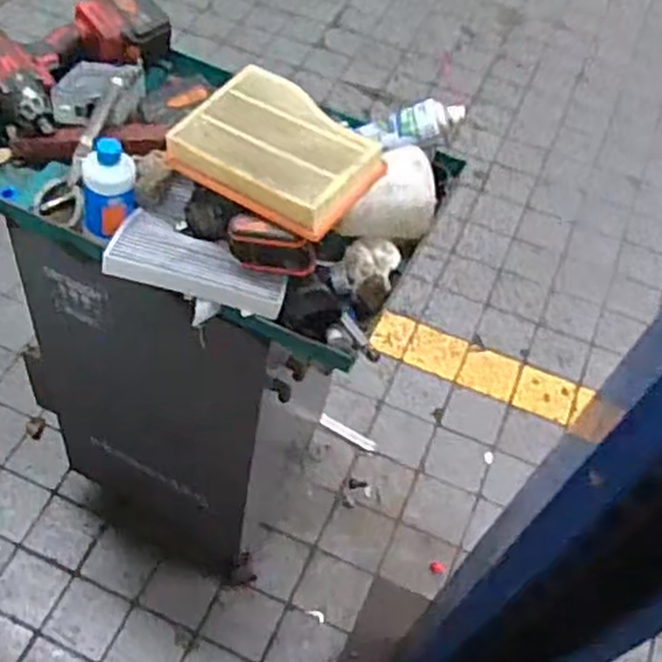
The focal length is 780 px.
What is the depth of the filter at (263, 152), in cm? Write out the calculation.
Edges: (202, 102), (348, 211)
Physical size ≈ 23.0 cm
Size in pixels = √((348 - 202)² + (211 - 102)²) = 182 px
Depth = focal length · physical size / size in pixels = 780 · 23.0 / 182 = 98.6 cm
